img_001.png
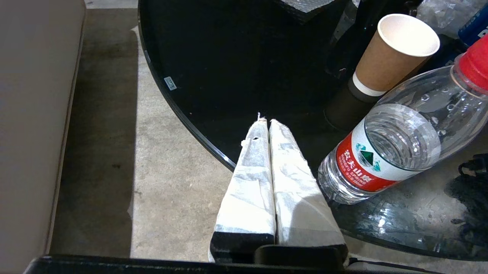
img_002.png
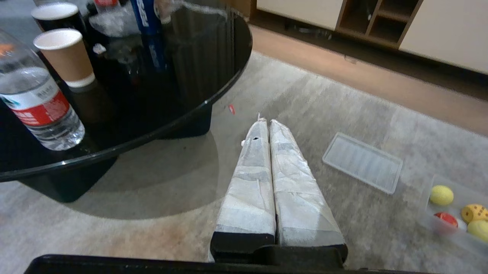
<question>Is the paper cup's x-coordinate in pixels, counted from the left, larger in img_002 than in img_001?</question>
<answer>no</answer>
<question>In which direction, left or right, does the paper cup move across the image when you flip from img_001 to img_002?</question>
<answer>left</answer>
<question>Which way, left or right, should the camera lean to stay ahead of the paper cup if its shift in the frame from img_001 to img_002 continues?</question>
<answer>left</answer>
